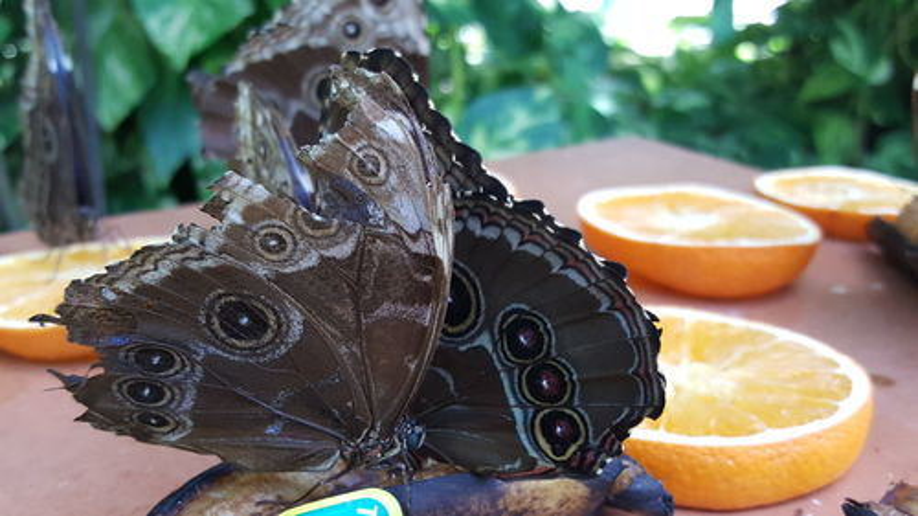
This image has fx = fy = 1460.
<question>Length of the orange slice located at (698,237)? No need to be exact.</question>
<answer>79 mm.</answer>
<question>wondering how long the brown butterfly located at (369,314) is
No need to be exact.</question>
<answer>127 mm.</answer>
<question>Between the green leaf located at (167,131) and the halved orange located at (750,412), which is at greater depth?</question>
<answer>The green leaf.</answer>
<question>How far is the orange slice located at (698,237) from where the picture was taken? No need to be exact.</question>
<answer>501 mm.</answer>
